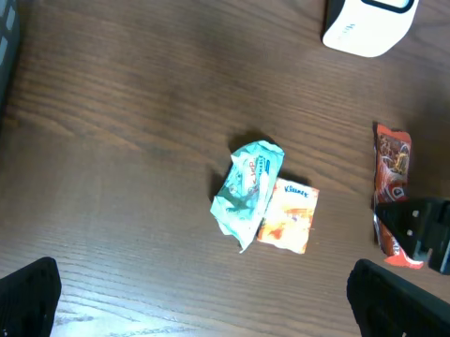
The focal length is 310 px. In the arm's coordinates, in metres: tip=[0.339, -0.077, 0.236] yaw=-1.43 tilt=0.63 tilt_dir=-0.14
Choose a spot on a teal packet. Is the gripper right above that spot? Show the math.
Teal packet: at (238, 210)
Going straight down, the gripper lands at: (155, 231)
Offset right in the image ≈ 0.081 m
Offset up in the image ≈ 0.025 m
Image right, in the arm's axes = (cos(yaw), sin(yaw)) = (cos(-1.43), sin(-1.43)) = (0.140, -0.990)
Image up, in the arm's axes = (-sin(yaw), cos(yaw)) = (0.990, 0.140)
Move = offset right * image right + offset up * image up = 0.081 * (0.140, -0.990) + 0.025 * (0.990, 0.140) = (0.036, -0.077) m
Target = tip + move = (0.339, -0.077) + (0.036, -0.077) = (0.375, -0.154) m
Distance to move = sqrt(0.036^2 + (-0.077)^2) = 0.085 m
Lined up (within 0.02 m)? 0.085 >= 0.02, so no
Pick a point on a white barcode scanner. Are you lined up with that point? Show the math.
White barcode scanner: at (367, 26)
Going straight down, the gripper lands at: (155, 231)
Offset right in the image ≈ 0.238 m
Offset up in the image ≈ 0.242 m
Image right, in the arm's axes = (cos(yaw), sin(yaw)) = (cos(-1.43), sin(-1.43)) = (0.140, -0.990)
Image up, in the arm's axes = (-sin(yaw), cos(yaw)) = (0.990, 0.140)
Move = offset right * image right + offset up * image up = 0.238 * (0.140, -0.990) + 0.242 * (0.990, 0.140) = (0.273, -0.202) m
Target = tip + move = (0.339, -0.077) + (0.273, -0.202) = (0.612, -0.279) m
Distance to move = sqrt(0.273^2 + (-0.202)^2) = 0.340 m
Lined up (within 0.02 m)? 0.340 >= 0.02, so no
